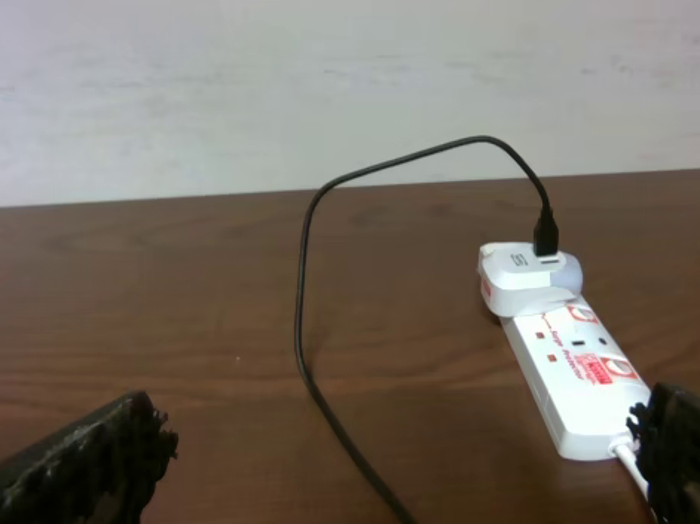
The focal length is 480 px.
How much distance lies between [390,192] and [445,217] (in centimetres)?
9.4

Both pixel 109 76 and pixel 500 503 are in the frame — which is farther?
pixel 109 76

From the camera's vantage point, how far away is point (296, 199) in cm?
59.2

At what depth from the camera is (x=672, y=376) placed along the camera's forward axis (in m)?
0.304

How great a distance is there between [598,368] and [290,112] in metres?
0.432

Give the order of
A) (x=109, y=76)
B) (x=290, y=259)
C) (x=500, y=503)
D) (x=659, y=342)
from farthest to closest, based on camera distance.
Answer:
(x=109, y=76)
(x=290, y=259)
(x=659, y=342)
(x=500, y=503)

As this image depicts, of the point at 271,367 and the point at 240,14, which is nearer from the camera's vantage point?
the point at 271,367

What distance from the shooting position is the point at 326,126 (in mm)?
576

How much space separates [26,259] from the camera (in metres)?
0.517

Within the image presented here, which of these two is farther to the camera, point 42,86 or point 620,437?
point 42,86

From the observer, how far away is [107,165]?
0.603 meters

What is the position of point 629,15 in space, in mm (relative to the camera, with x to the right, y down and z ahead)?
(315, -279, 512)

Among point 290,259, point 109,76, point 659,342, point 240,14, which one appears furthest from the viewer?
point 109,76

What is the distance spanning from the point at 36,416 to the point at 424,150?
0.460 meters

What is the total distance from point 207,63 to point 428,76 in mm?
246

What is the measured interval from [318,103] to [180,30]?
161 millimetres

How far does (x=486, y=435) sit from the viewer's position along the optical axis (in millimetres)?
278

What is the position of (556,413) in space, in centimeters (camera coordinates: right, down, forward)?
(11.6, 8.5, 26.2)

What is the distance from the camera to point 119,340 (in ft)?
1.279

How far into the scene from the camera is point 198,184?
0.614 m

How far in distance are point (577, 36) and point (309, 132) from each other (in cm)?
32.7

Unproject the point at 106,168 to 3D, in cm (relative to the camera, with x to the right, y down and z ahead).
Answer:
(-29.2, -11.3, 60.4)

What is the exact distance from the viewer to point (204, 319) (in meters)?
0.402
